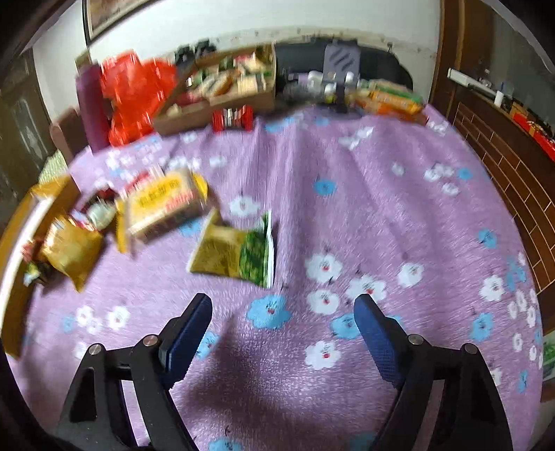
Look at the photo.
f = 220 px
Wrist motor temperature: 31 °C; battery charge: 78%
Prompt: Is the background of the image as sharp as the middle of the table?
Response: No, the background is blurrier than the middle of the table.

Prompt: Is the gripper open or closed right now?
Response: The gripper is open, with a wide gap between its two black fingers.

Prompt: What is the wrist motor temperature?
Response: The wrist motor temperature is 31 °C.

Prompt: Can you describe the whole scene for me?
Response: A table is covered with a purple cloth printed with white and blue flowers, and several small colourful packets lie on it towards the left. Further back there is a box full of assorted items, with more things around it. Two black gripper fingers reach in from the bottom of the view.

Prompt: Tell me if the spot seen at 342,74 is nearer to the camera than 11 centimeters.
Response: no

